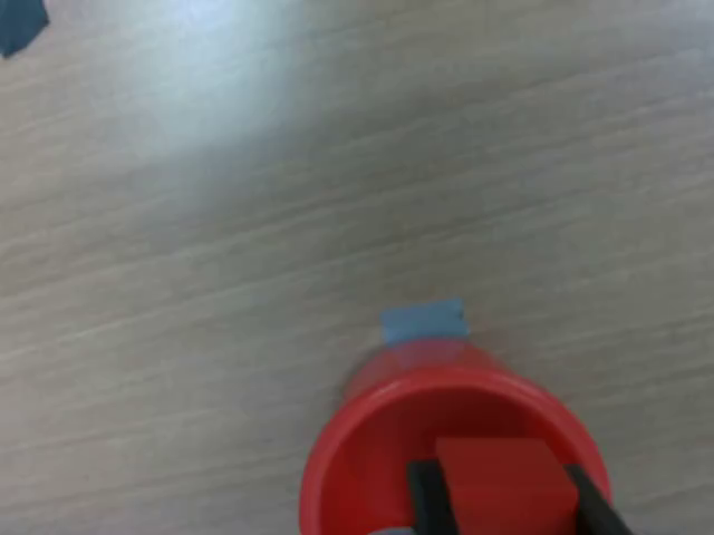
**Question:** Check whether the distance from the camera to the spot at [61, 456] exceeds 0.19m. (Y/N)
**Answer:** Y

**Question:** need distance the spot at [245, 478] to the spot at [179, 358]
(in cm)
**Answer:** My estimate is 5.8cm.

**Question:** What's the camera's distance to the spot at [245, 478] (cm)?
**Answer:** I'd estimate 28.8cm.

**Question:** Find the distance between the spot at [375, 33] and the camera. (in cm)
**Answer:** Its depth is about 26.2cm.

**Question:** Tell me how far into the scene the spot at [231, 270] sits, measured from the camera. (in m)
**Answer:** Estimated at 0.276m.

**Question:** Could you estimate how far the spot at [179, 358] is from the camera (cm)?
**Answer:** The depth is 28.1cm.

